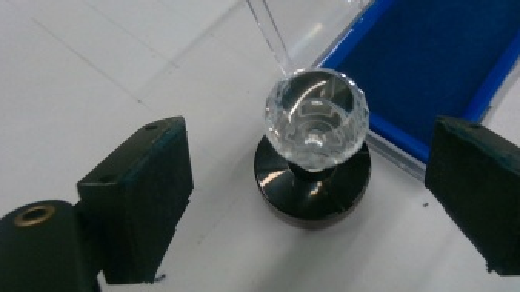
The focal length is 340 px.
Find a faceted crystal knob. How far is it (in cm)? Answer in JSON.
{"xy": [316, 106], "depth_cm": 11.7}
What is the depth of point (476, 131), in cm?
9.3
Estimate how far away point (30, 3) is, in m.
0.219
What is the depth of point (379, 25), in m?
0.186
